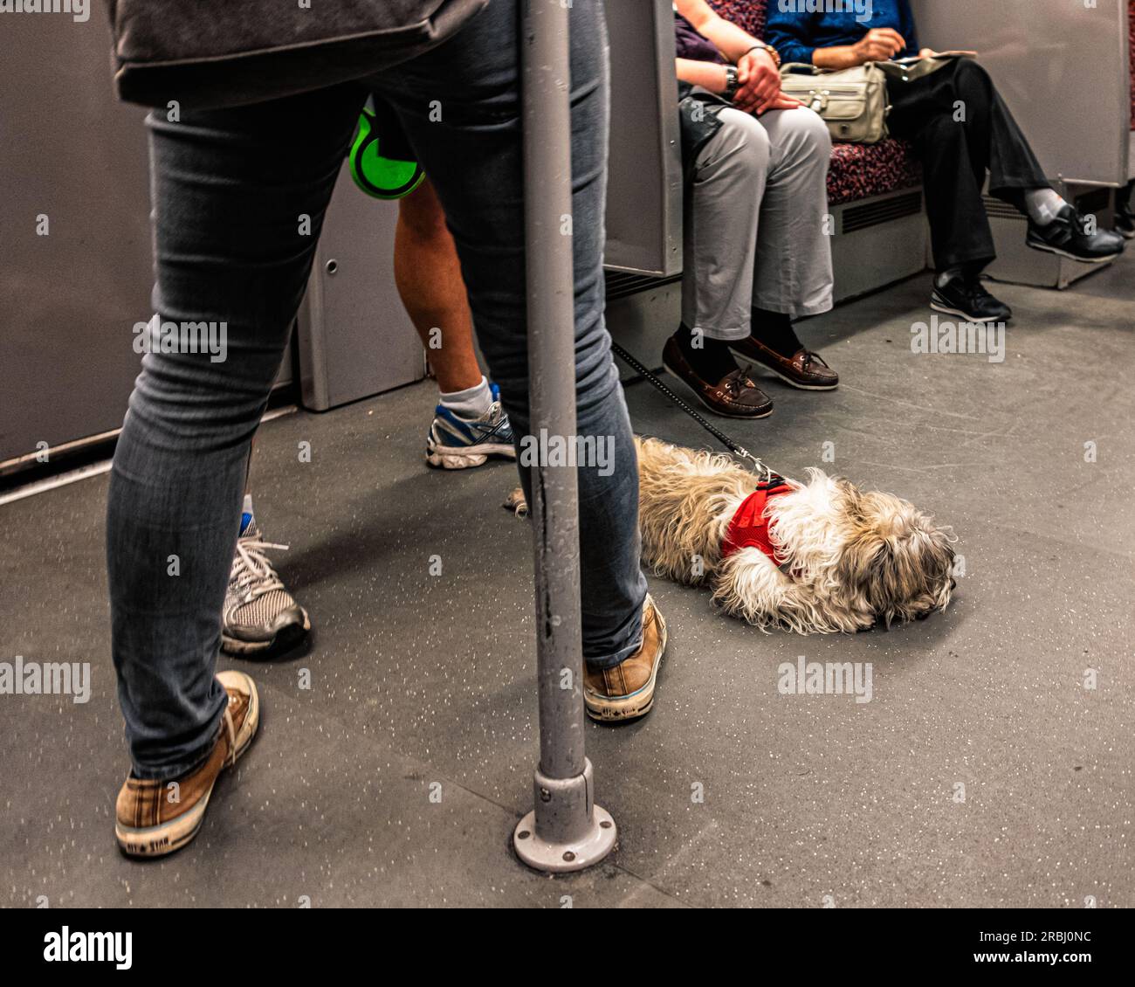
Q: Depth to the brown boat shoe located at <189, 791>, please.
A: roughly 2.01 m
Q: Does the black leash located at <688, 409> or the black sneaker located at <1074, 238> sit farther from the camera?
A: the black sneaker
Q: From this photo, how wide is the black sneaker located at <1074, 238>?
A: roughly 0.09 m
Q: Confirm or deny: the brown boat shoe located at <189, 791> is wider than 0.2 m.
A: nope
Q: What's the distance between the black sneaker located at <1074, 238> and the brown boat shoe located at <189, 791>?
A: roughly 2.27 m
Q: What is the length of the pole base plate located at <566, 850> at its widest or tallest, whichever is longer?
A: roughly 0.11 m
